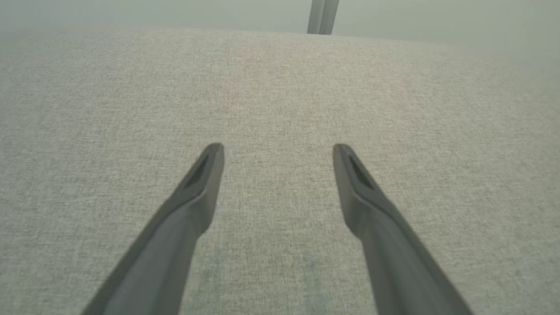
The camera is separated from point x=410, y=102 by 25 cm.
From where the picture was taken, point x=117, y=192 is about 16 cm away.
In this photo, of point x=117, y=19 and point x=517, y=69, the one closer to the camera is point x=517, y=69.
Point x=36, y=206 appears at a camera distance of 15 cm.
